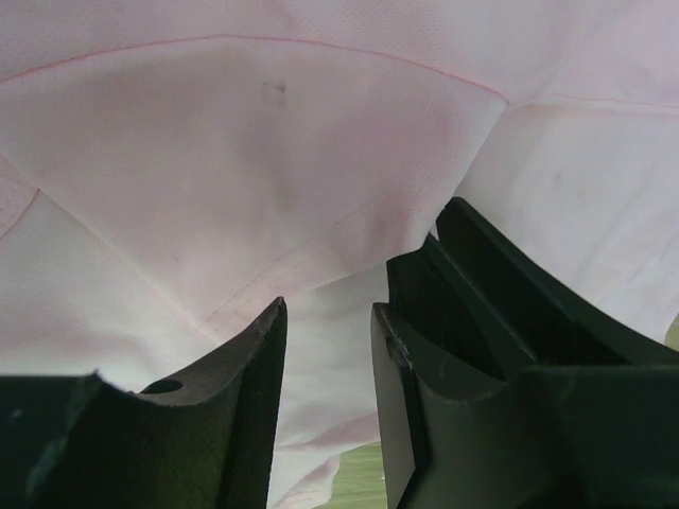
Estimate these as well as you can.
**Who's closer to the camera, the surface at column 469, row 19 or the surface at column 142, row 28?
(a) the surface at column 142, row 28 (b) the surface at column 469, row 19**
a

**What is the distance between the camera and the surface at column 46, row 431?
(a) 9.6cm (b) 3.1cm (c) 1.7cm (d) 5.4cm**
b

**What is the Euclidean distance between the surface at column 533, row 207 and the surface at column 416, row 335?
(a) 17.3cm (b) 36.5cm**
a

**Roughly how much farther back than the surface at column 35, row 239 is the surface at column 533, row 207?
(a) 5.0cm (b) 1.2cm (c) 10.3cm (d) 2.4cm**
c

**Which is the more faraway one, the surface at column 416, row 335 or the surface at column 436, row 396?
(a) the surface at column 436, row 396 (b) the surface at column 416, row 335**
b

